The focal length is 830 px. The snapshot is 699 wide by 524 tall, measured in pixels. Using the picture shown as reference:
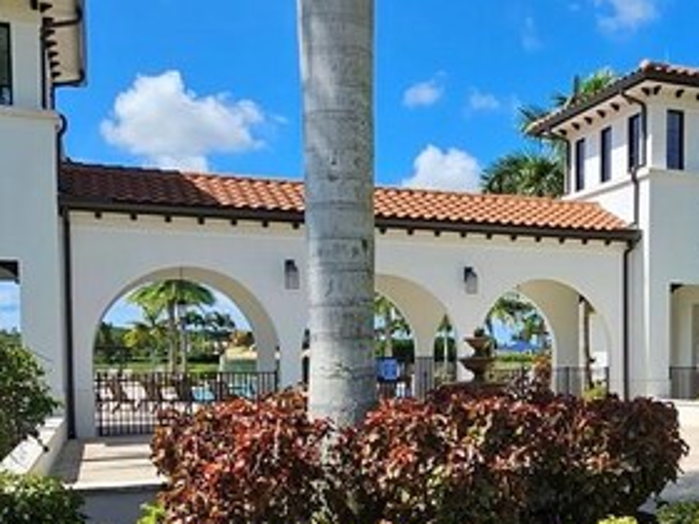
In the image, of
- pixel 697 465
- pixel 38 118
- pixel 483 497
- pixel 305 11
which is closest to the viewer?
pixel 483 497

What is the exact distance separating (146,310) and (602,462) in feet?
162

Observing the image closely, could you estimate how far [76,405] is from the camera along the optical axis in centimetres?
1715

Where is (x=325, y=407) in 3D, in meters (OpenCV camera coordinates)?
(-0.17, 1.12, 6.31)

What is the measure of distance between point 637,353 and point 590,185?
5634mm

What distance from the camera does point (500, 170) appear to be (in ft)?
131

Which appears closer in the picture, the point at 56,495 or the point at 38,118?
the point at 56,495

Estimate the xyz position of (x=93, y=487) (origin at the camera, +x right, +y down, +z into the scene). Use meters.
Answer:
(-3.00, 2.69, 9.88)

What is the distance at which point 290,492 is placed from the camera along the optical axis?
227 inches

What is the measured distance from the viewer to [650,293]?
21634mm

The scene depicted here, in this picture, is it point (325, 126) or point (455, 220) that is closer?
point (325, 126)

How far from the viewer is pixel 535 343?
175 feet

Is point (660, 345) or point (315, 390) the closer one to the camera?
point (315, 390)

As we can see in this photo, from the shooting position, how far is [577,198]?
25.2 metres

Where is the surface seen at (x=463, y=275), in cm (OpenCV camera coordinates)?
(281, 38, 2042)

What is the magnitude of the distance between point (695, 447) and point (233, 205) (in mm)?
10668

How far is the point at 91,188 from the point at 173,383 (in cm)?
494

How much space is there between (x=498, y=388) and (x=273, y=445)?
7.06 ft

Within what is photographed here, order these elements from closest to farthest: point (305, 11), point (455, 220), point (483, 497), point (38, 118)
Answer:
point (483, 497)
point (305, 11)
point (38, 118)
point (455, 220)

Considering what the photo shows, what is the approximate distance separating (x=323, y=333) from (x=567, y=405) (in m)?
2.01

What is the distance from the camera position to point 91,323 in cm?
1739

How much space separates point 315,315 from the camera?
21.4 ft

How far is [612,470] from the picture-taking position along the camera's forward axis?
624 centimetres
